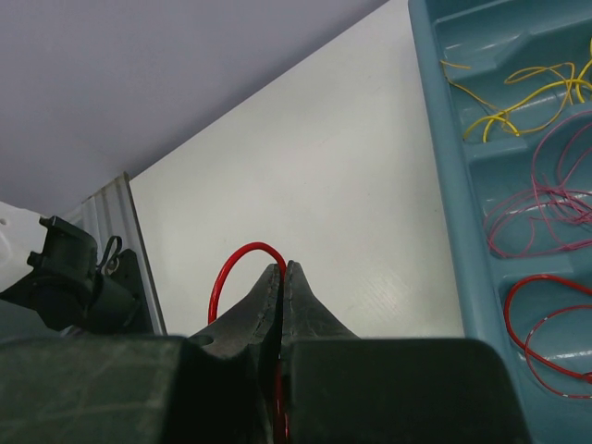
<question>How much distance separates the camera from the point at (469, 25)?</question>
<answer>45.0 centimetres.</answer>
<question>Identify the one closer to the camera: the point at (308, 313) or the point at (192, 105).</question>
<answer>The point at (308, 313).</answer>
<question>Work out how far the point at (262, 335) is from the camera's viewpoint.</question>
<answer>7.7 centimetres.</answer>
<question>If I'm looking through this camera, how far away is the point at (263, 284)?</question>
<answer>11.6 centimetres.</answer>
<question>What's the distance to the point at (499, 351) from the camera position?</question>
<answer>20.7 centimetres.</answer>
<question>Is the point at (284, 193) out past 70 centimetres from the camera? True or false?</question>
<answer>False.</answer>
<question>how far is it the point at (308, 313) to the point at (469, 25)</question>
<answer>49.7 centimetres.</answer>
